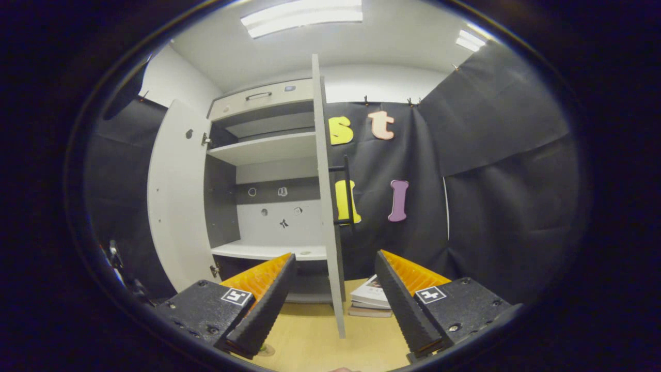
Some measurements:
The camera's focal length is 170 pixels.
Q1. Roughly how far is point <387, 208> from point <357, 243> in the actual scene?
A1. 299 millimeters.

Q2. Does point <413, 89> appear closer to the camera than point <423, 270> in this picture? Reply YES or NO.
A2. NO.

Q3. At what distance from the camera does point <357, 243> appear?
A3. 945 millimeters.

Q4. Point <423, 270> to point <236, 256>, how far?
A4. 587 millimeters.

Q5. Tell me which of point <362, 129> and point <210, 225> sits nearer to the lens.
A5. Point <210, 225>.

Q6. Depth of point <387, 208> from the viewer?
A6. 949 millimeters.

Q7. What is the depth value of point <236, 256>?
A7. 471 millimeters.

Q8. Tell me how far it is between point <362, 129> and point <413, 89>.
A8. 789 millimeters.

